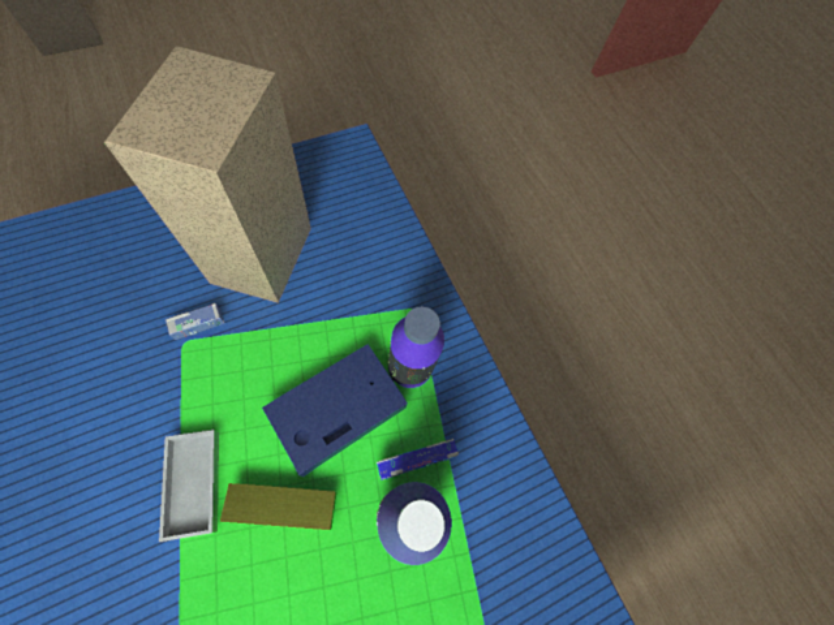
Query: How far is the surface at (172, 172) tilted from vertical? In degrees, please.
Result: 0
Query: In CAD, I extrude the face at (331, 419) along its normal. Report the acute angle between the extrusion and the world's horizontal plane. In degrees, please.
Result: 89
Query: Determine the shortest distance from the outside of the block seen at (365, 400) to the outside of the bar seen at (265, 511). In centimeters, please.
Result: 1
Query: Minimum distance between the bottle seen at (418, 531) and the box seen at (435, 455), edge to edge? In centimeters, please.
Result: 1
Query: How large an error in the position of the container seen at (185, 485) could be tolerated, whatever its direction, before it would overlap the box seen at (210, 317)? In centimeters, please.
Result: 11
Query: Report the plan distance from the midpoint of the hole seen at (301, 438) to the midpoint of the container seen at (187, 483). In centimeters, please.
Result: 11
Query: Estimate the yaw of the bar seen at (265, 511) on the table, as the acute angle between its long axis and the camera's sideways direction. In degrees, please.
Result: 4
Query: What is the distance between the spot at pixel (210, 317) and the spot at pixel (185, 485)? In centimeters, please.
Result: 17
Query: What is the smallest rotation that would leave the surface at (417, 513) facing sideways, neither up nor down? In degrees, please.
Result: 90
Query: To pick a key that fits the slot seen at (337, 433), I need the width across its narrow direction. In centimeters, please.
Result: 1
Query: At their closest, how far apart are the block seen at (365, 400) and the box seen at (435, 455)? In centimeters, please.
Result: 3
